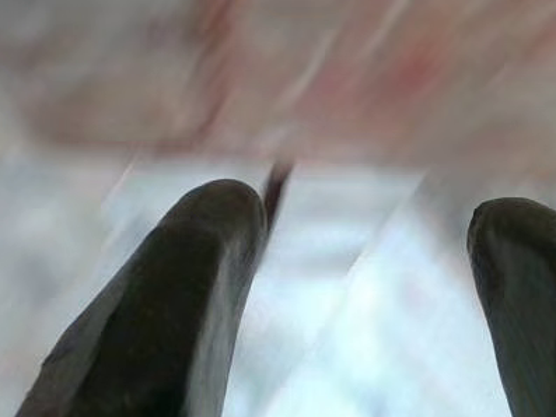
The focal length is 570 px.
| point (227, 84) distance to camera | 0.349 m. |
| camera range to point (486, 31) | 0.290 m. |
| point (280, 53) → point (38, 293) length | 0.492 m. |
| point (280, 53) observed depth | 0.314 m. |
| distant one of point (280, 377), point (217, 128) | Point (280, 377). |
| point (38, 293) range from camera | 0.675 m. |
